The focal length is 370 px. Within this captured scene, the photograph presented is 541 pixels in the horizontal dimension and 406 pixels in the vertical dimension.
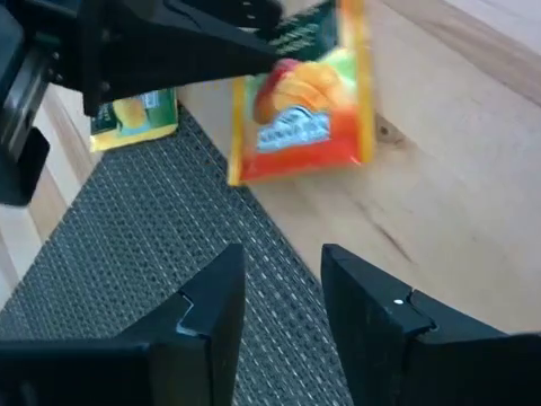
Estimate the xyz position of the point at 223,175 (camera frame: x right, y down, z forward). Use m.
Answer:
(-0.023, -0.014, 0.181)

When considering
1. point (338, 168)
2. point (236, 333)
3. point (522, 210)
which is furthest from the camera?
point (338, 168)

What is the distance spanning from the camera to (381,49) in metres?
0.145

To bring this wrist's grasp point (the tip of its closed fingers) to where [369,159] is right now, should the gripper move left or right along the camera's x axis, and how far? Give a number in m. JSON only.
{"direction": "right", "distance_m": 0.033}

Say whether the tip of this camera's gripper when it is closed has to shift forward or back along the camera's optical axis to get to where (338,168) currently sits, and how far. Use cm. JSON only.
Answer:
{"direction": "forward", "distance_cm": 4.2}

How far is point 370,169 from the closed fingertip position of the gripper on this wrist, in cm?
5.7

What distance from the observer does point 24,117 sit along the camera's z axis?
0.309ft

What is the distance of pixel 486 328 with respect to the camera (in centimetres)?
6.3

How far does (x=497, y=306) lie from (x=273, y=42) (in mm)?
138

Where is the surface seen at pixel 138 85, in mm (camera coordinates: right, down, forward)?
(-55, -49, 149)

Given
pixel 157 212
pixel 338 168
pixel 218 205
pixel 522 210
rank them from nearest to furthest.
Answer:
pixel 522 210, pixel 338 168, pixel 218 205, pixel 157 212

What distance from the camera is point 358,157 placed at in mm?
144

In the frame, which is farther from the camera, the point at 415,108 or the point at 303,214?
the point at 303,214

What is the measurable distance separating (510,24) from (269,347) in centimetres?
15.2

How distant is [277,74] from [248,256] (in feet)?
0.272

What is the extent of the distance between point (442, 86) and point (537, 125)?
0.106ft

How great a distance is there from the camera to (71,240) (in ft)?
0.805

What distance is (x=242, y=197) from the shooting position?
0.573ft

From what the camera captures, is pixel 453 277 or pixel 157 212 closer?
pixel 453 277

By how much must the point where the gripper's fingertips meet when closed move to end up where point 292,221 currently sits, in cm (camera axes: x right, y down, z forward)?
(0.4, -0.9, 5.1)

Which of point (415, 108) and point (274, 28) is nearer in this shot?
point (415, 108)

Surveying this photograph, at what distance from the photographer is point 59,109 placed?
0.264 metres

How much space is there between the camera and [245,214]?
0.174 m

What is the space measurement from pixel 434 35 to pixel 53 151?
258 mm

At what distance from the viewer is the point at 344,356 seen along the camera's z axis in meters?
0.089

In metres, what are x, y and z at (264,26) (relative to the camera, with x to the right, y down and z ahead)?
(-0.003, -0.084, 0.173)

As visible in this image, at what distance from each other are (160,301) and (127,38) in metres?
0.134
